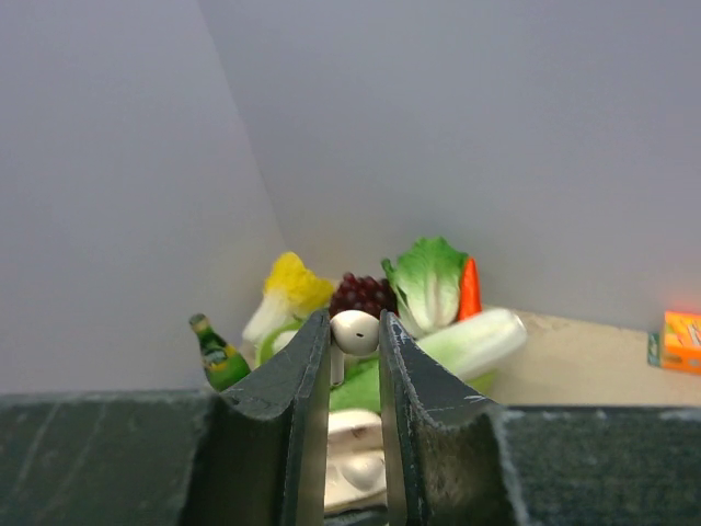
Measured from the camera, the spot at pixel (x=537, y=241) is 26.8 in away.
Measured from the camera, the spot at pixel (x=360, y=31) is 24.7 in away.
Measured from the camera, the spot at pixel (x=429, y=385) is 3.3 in away.
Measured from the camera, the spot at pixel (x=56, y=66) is 22.8 in away.
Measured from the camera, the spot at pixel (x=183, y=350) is 31.6 in away.
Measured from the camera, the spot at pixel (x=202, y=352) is 26.6 in away.
